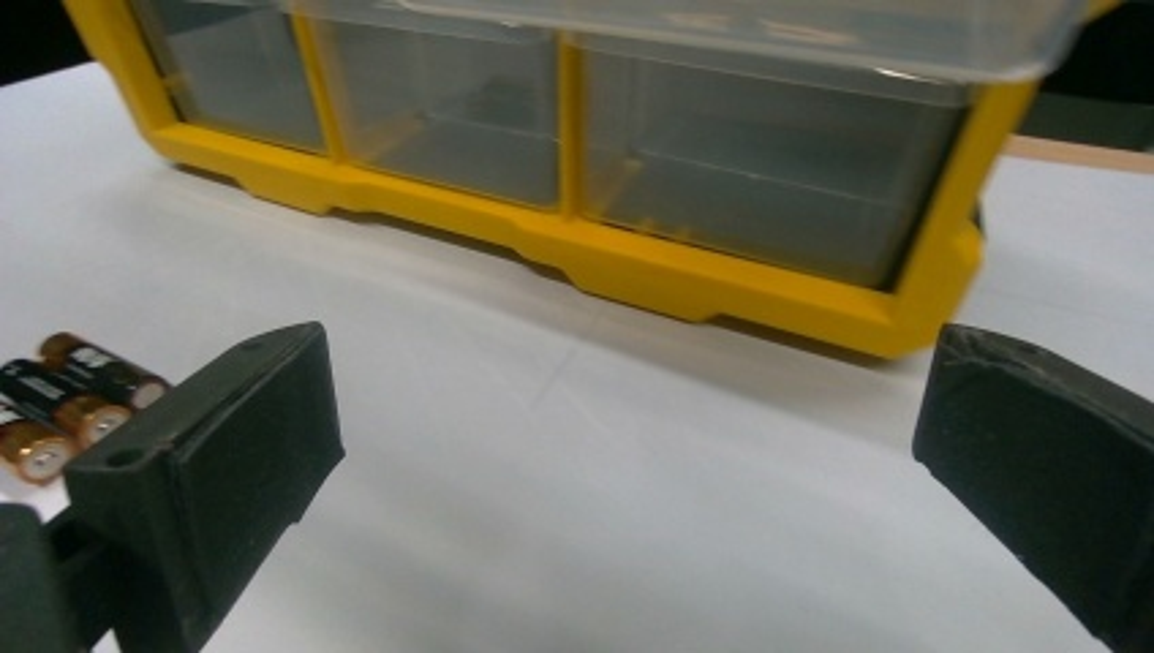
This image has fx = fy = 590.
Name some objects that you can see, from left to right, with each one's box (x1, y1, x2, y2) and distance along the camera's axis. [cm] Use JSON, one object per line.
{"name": "brown black battery", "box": [0, 359, 131, 449], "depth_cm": 18.2}
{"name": "brown black battery", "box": [41, 332, 169, 411], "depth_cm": 18.4}
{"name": "yellow plastic drawer organizer", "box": [68, 0, 1086, 356], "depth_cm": 18.2}

